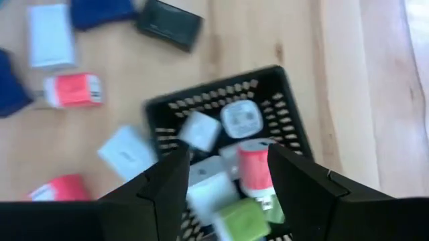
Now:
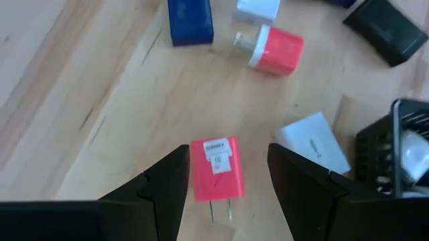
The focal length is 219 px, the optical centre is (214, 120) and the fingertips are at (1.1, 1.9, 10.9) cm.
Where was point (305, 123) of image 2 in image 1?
[114, 141]
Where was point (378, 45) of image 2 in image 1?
[170, 41]
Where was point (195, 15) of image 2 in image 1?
[3, 89]
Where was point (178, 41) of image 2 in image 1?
[5, 112]
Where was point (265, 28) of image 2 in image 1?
[50, 80]
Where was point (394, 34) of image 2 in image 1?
[171, 29]
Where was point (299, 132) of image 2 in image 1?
[112, 150]
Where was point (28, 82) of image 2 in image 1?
out of view
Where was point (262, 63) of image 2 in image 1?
[65, 105]
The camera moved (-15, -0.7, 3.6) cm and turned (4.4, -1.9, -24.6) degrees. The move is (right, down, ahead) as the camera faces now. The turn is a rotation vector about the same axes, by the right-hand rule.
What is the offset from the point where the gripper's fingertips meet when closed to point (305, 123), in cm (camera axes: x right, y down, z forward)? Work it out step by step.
Match in image 1: (114, 141)
Lens distortion: small
Without the rotation = (114, 141) rotated by (-4.4, 1.9, 24.6) degrees = (119, 115)
Disparity in x = 119 − 305 = -186 px
Pixels from centre = 119 − 214 = -95 px
Depth = (focal length × move right − pixels from centre × move ahead) / disparity = (219 × (-15) − (-95) × 3.6) / (-186) = (-3285 − (-342)) / (-186) = -2943 / (-186) = 15.8 cm
Right of the camera = (x − centre x) × depth / focal length = (305 − 214) × 15.8 / 219 = 6.6 cm
Down from the camera = (y − centre y) × depth / focal length = (123 − 120) × 15.8 / 219 = 0.2 cm
From the fingertips = (right, down, depth) − fingertips = (6.6, 0.2, 15.8) − (1.1, 1.9, 10.9) = (5.5, -1.7, 4.9) cm
Between the fingers? no
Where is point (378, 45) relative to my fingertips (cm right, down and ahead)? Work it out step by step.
Match in image 1: (170, 41)
Lens distortion: small
Without the rotation = (170, 41) rotated by (-4.4, 1.9, 24.6) degrees = (211, 50)
Disparity in x = 211 − 378 = -167 px
Pixels from centre = 211 − 214 = -3 px
Depth = (focal length × move right − pixels from centre × move ahead) / disparity = (219 × (-15) − (-3) × 3.6) / (-167) = (-3285 − (-10.8)) / (-167) = -3274.2 / (-167) = 19.6 cm
Right of the camera ≈ 15.0 cm
Down from the camera ≈ -6.8 cm
From the fingertips = (right, down, depth) − fingertips = (15.0, -6.8, 19.6) − (1.1, 1.9, 10.9) = (13.9, -8.7, 8.7) cm
Between the fingers? no
